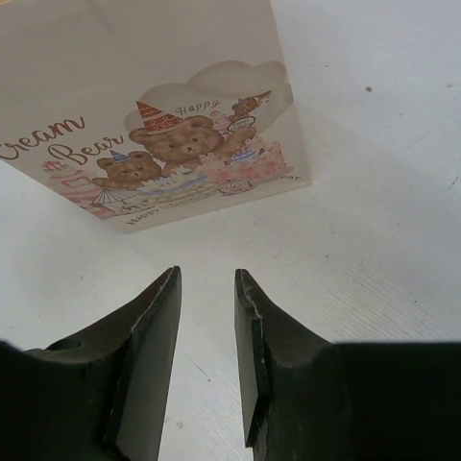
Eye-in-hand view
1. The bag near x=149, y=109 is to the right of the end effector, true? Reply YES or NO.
NO
